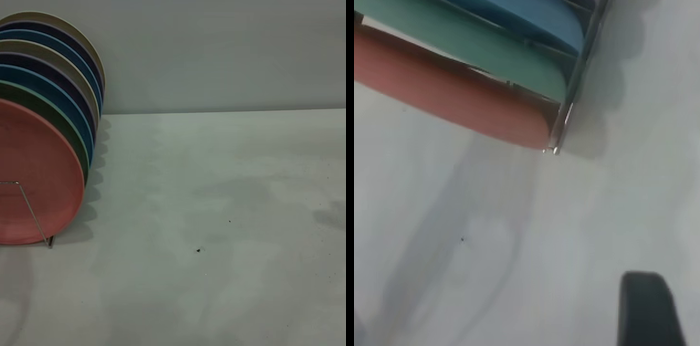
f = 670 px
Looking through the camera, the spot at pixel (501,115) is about 44.4 cm away.
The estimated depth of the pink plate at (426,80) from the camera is 40.9 cm.
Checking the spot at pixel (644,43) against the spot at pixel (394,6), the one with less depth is the spot at pixel (394,6).
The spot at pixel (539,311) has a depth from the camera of 52.0 cm.
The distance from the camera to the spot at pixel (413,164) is 73.3 cm.
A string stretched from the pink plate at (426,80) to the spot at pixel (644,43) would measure 16.8 cm.
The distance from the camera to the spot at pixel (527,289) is 53.7 cm.
